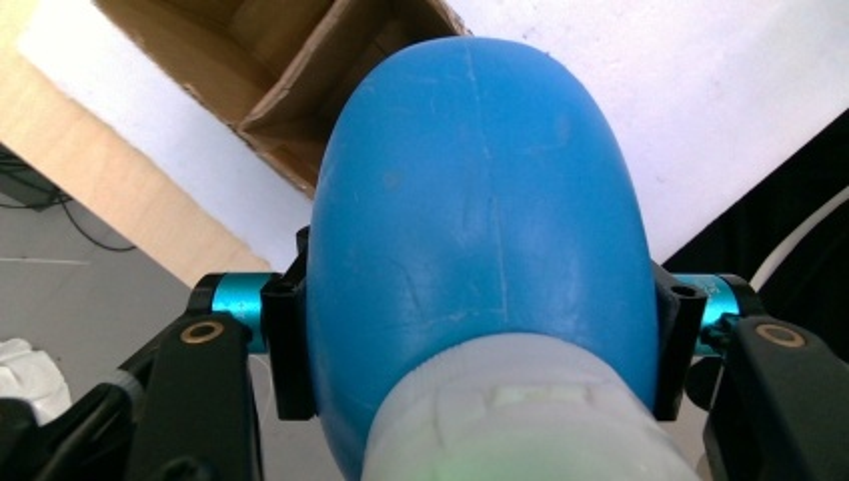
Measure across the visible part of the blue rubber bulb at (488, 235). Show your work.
True size ~ 6.3 cm
Opposite edges: (307, 281), (633, 200)
Size in pixels = sqrt((633 - 307)**2 + (281 - 200)**2) = 336 px
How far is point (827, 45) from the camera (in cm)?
32.4
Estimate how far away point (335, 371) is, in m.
0.07
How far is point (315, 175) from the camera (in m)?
0.22
